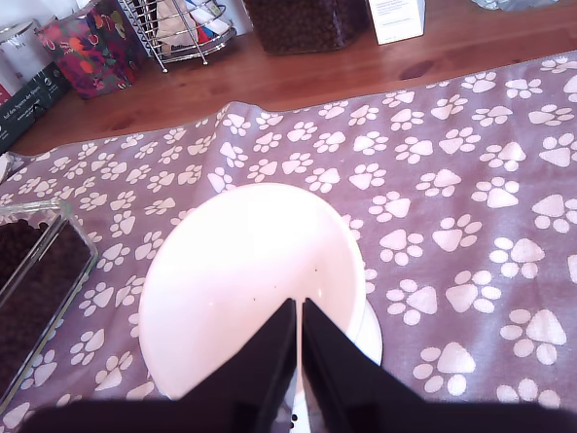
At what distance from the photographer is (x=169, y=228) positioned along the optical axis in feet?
1.372

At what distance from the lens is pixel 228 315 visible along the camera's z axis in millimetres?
270

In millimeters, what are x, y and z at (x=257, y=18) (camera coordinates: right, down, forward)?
(-42, -266, 594)

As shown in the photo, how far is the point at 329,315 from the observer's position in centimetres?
23.4

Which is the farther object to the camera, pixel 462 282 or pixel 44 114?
pixel 44 114

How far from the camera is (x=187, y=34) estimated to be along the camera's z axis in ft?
2.171

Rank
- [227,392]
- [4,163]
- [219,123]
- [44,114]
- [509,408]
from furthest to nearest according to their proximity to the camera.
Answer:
[44,114], [4,163], [219,123], [227,392], [509,408]

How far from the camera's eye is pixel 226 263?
28.0 cm

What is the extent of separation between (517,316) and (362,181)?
16.6cm

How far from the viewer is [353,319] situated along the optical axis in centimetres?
20.9

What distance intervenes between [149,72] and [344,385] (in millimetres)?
762

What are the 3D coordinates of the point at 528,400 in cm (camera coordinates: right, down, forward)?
(11.9, 9.1, 21.8)

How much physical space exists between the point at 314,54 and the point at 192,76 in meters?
0.203

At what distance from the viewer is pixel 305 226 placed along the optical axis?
259 millimetres

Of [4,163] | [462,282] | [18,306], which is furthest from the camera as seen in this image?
[4,163]

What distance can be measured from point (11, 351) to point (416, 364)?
0.968 feet

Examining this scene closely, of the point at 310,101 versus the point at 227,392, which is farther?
the point at 310,101

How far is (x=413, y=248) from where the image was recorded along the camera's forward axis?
0.307 meters

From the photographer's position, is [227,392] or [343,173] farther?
[343,173]

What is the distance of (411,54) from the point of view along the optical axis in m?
0.502

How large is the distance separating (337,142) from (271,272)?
0.643 ft

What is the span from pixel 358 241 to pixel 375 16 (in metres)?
0.319

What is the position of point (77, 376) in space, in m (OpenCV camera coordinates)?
(-0.157, 0.119, 0.330)
